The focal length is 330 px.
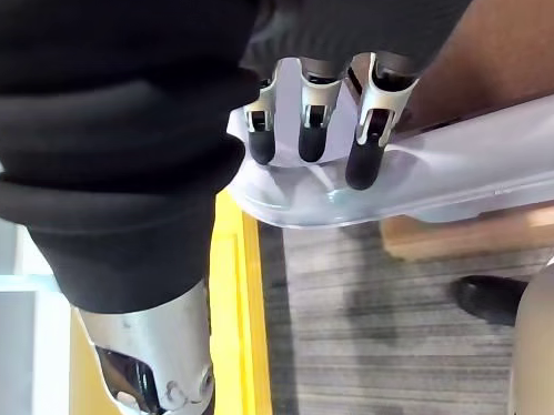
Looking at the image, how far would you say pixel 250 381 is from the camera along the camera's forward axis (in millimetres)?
482

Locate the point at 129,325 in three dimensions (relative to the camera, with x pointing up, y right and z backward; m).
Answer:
(-0.021, -0.027, -0.058)

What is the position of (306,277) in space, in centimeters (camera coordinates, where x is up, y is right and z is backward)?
(-14.3, 6.0, -67.5)

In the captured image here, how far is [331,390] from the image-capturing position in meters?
0.605

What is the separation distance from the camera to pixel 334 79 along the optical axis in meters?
0.132

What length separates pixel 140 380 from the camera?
0.063 m

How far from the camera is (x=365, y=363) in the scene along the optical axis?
58.7cm

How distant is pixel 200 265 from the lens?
65 millimetres

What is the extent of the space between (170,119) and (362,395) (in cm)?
65.4

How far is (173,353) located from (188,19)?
0.057m

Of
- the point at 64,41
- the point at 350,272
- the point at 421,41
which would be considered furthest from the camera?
the point at 350,272

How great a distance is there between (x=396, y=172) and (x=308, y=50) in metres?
0.089

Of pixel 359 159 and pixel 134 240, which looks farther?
pixel 359 159

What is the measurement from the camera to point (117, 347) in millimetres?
60

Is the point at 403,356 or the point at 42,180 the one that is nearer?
the point at 42,180

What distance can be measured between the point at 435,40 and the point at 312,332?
64.0 cm

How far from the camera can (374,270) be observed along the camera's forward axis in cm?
61.3

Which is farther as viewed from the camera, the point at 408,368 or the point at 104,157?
the point at 408,368

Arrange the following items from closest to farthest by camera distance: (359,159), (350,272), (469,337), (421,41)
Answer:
(421,41)
(359,159)
(469,337)
(350,272)

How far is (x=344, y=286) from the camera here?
63.3cm

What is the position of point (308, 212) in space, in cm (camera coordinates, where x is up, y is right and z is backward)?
(-0.2, 1.4, -15.6)

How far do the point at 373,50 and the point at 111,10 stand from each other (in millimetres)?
50

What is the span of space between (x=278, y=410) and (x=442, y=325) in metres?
0.355
